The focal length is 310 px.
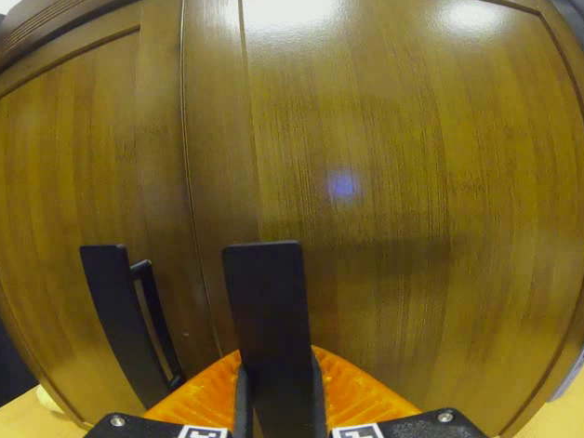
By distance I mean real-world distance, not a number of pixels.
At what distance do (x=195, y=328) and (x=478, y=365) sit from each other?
17.7 cm

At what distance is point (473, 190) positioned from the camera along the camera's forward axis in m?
0.128

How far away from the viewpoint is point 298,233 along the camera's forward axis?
139 mm

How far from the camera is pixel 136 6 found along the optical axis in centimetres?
13.0

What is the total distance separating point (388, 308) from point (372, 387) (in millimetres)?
54

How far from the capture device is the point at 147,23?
13.1 cm

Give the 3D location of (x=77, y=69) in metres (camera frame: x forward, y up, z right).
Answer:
(0.139, 0.116, -0.145)

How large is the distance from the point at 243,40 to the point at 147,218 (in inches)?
4.65

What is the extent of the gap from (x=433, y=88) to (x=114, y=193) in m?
0.182

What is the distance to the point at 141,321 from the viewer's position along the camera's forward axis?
127mm

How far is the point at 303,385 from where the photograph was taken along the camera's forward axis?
109 mm

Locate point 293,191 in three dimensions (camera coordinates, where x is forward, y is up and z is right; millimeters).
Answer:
(136, 15, 1)

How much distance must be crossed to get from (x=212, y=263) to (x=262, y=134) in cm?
7.6

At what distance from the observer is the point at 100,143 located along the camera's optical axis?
14.4cm

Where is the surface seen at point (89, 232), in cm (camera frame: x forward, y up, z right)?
(15.2, -1.0, -12.4)

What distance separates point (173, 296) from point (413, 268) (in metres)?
0.126

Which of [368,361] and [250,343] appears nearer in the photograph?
[250,343]

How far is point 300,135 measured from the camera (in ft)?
0.435

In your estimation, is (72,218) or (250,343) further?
(72,218)

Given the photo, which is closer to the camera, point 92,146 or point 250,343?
point 250,343

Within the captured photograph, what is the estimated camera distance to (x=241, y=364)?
117mm
